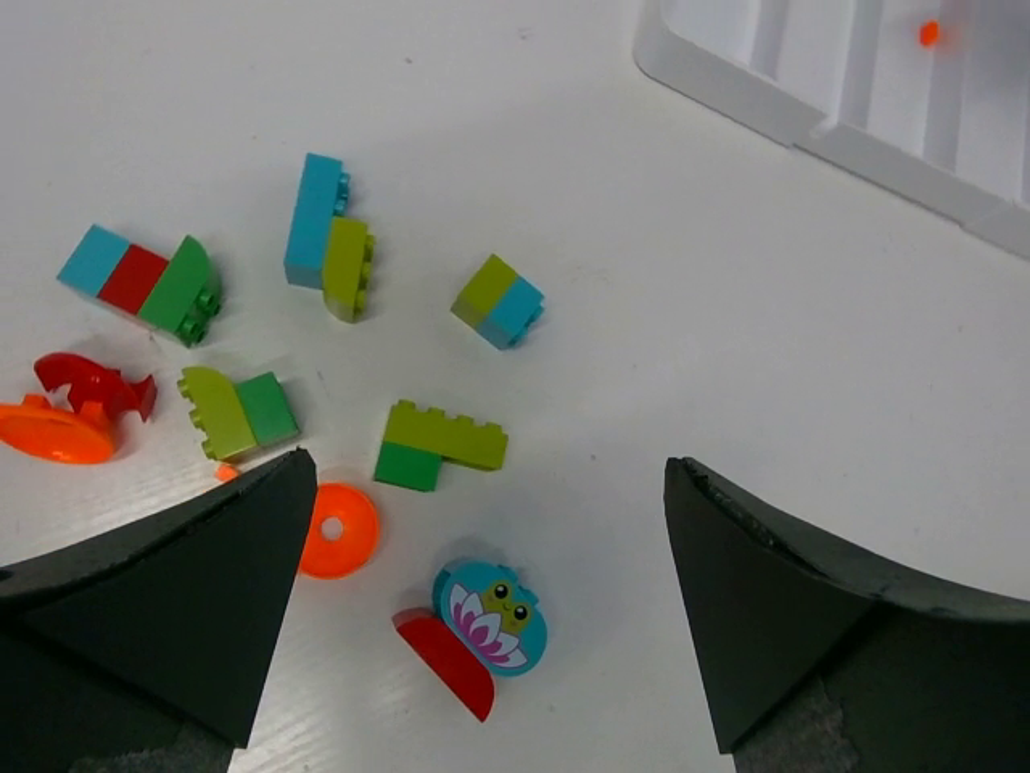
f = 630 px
What would you say the width of the small green brick seen at x=409, y=467 is in inches?
0.8 in

Please, the length of the small green brick seen at x=409, y=467?
a: 1.2 in b: 0.6 in
a

